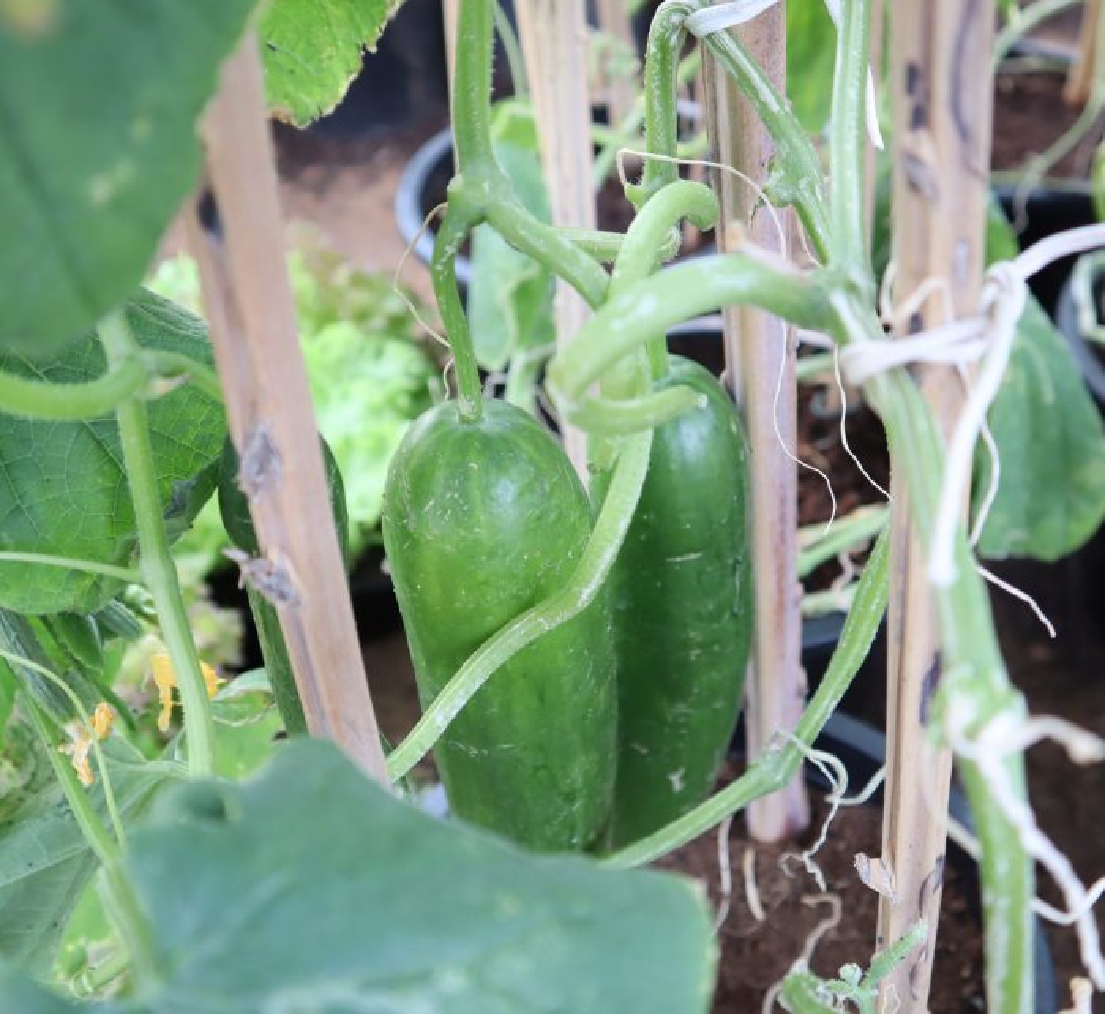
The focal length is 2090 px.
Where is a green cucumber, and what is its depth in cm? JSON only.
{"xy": [681, 613], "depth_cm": 68.5}
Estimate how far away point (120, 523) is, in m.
0.629
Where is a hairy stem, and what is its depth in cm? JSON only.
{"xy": [160, 561], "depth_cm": 54.4}
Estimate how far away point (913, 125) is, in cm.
46.8
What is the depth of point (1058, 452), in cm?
106.0
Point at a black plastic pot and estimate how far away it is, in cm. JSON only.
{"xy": [430, 195], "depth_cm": 142.7}
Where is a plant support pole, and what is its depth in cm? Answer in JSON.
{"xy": [277, 411], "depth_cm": 49.1}
